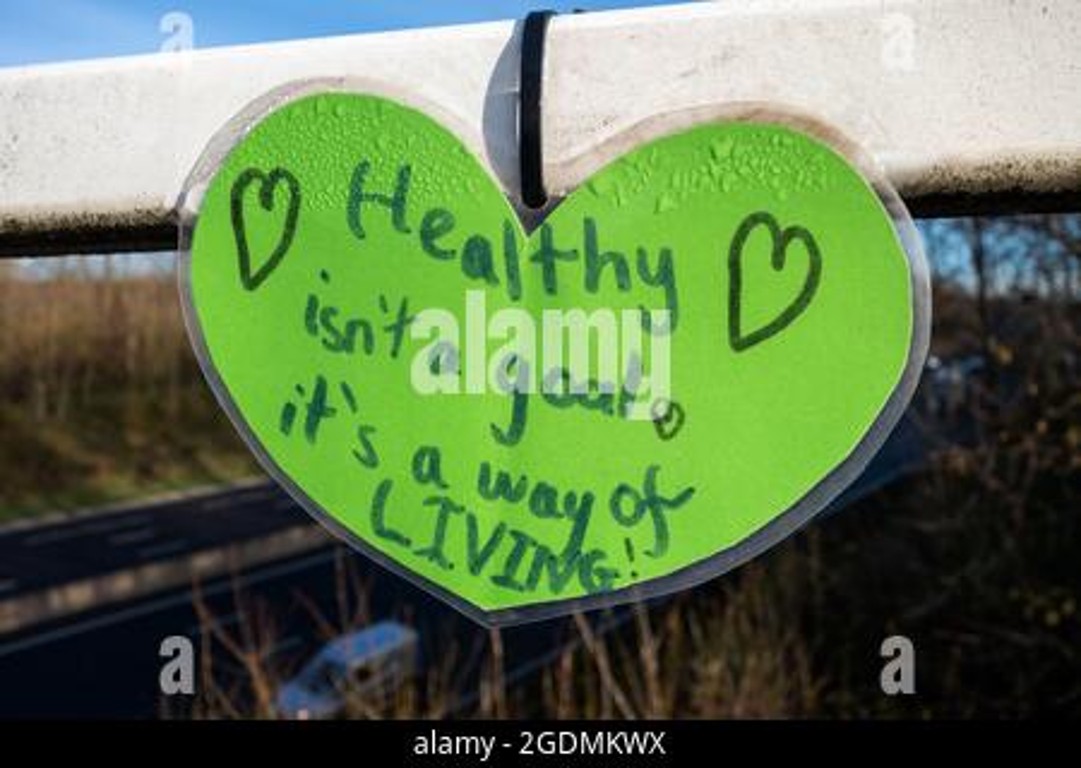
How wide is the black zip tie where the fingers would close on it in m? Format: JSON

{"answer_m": 0.005}

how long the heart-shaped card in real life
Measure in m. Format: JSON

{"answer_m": 0.193}

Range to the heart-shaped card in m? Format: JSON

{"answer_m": 0.454}

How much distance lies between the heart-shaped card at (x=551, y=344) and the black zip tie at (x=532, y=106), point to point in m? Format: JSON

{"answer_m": 0.066}

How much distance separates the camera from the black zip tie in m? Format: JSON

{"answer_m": 0.465}

